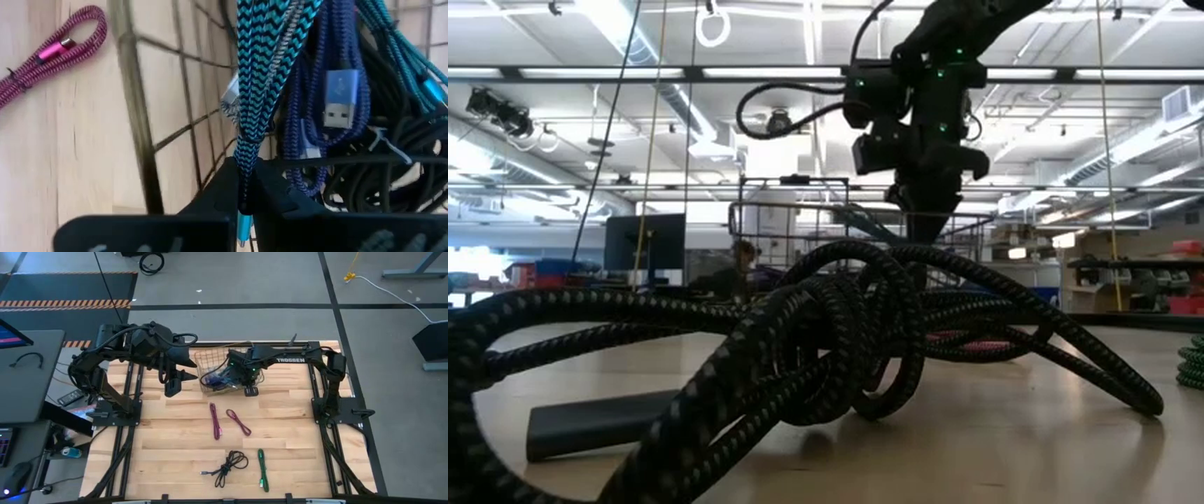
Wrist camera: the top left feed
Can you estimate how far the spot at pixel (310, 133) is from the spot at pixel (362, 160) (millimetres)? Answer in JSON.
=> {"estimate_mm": 36}
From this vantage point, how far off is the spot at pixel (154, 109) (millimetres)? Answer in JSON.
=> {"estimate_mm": 178}
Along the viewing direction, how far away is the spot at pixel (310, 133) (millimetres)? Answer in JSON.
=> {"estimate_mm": 122}
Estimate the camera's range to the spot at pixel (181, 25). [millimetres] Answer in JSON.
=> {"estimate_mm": 168}
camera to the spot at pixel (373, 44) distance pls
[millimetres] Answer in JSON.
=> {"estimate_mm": 163}
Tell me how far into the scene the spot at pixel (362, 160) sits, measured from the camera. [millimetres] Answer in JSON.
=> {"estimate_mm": 128}
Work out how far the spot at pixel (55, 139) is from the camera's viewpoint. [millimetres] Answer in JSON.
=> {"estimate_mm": 180}
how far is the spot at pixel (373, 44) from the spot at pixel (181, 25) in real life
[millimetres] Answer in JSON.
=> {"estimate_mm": 141}
